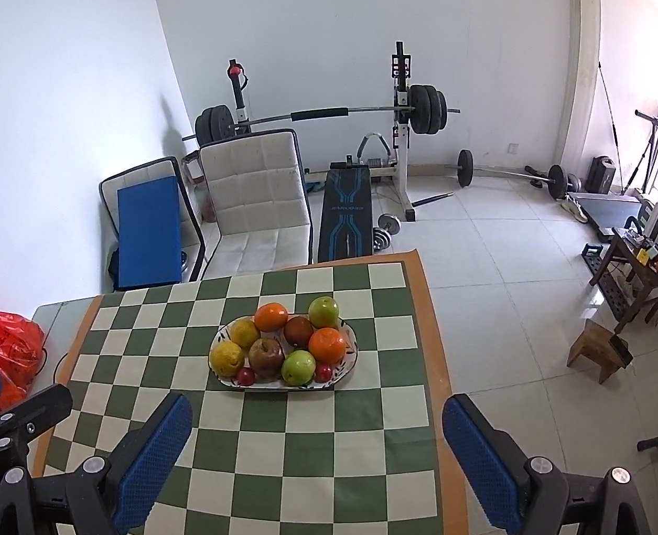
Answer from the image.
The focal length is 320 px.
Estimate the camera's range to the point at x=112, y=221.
It's 1227 millimeters away.
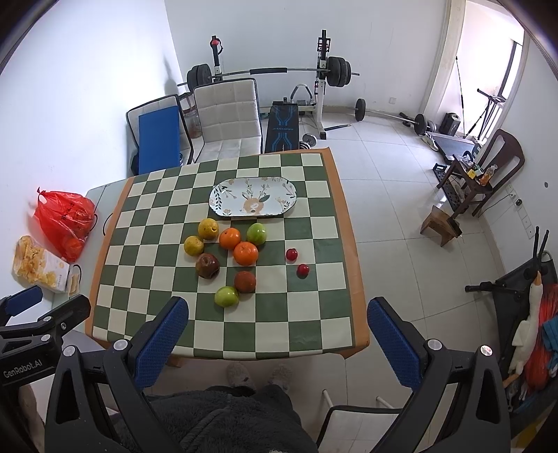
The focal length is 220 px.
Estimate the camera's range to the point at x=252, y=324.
It's 481 millimeters away.
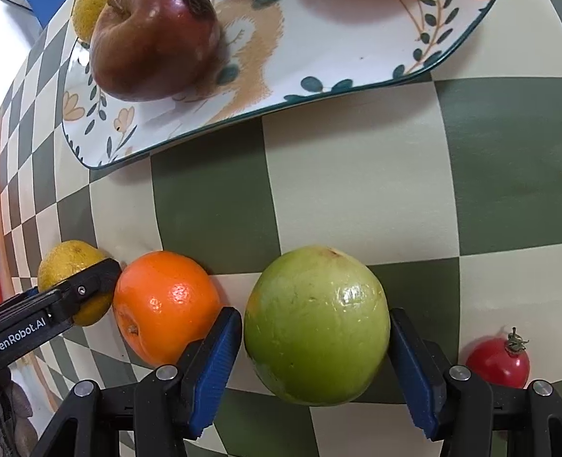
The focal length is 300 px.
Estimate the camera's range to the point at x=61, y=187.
It's 223 millimeters away.
